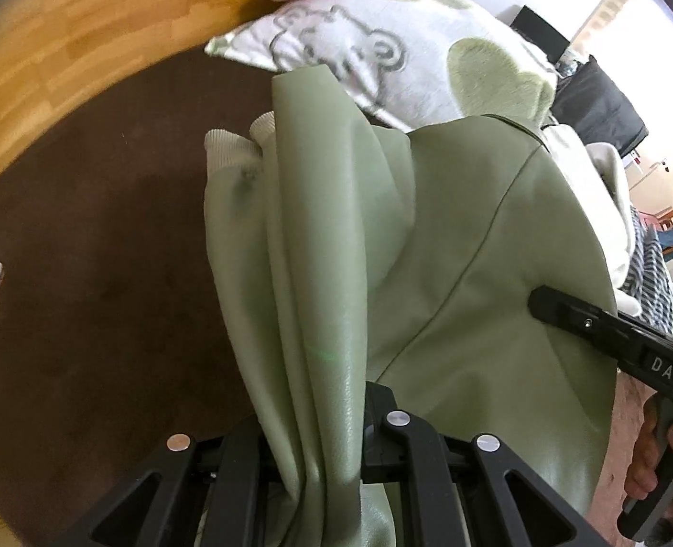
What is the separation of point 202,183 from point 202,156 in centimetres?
4.6

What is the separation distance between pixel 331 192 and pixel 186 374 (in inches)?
8.11

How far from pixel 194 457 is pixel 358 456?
0.044m

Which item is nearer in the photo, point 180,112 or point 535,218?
point 535,218

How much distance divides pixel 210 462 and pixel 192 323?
18.8 cm

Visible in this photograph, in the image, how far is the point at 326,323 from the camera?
0.227 ft

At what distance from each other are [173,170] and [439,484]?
0.357 metres

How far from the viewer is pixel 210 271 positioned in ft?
0.836

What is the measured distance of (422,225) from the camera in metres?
0.160

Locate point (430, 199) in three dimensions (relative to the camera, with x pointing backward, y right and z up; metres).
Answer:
(-0.163, 0.055, 0.044)

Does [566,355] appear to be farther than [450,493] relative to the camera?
Yes

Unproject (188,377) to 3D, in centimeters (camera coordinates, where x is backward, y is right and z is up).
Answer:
(-20.7, -12.1, -8.4)

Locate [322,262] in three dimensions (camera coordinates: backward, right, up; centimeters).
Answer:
(-7.3, -0.3, 0.3)

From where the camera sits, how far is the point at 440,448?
0.207ft

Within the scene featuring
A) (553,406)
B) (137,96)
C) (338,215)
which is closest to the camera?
(338,215)

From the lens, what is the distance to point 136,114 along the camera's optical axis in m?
0.303

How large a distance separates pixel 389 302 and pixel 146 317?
8.09 inches

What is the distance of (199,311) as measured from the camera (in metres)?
0.235

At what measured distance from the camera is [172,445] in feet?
0.199

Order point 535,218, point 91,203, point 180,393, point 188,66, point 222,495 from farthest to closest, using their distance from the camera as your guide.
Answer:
1. point 188,66
2. point 91,203
3. point 180,393
4. point 535,218
5. point 222,495

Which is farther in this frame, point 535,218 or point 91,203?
point 91,203

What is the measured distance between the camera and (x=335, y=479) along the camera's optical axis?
2.44 inches

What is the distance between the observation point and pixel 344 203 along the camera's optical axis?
0.254 ft
